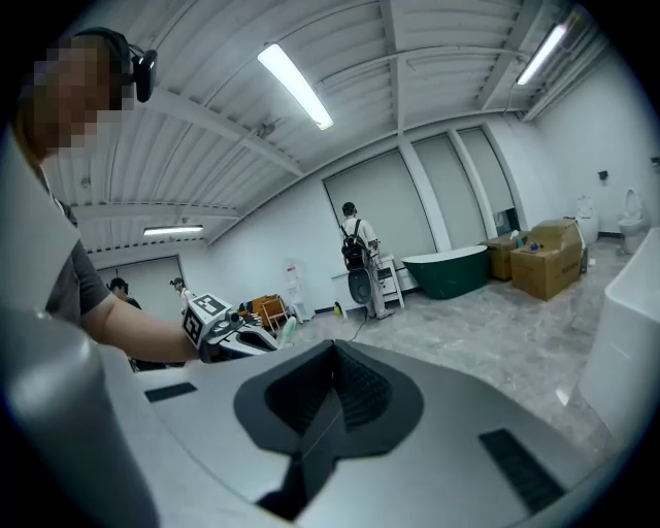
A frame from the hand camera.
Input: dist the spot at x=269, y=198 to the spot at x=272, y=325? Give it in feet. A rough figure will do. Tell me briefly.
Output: Roughly 9 feet.
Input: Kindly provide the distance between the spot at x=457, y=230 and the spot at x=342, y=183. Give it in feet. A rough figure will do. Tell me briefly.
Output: roughly 7 feet
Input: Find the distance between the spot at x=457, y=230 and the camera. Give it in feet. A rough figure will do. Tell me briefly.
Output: Around 7 feet.
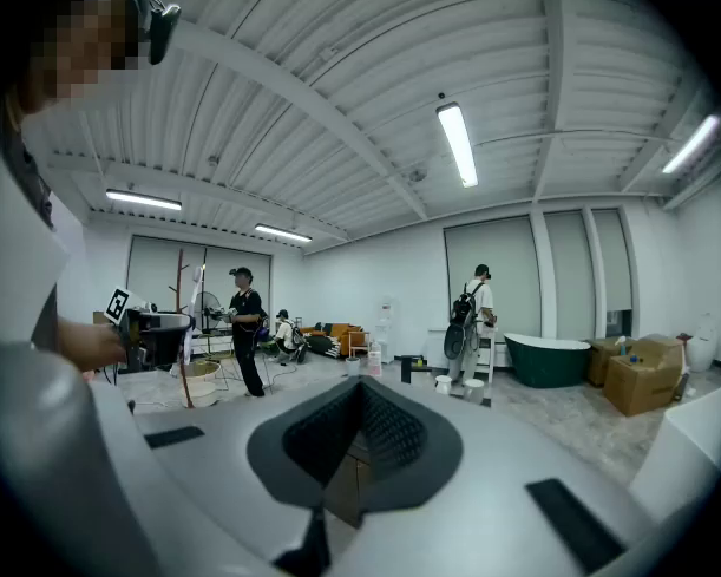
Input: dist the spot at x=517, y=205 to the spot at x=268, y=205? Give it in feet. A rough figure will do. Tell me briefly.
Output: Roughly 14 feet.
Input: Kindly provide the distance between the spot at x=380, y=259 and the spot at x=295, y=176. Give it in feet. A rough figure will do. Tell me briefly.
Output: roughly 8 feet
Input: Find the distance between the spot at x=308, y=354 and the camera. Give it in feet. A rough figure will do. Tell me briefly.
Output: Around 13 feet.
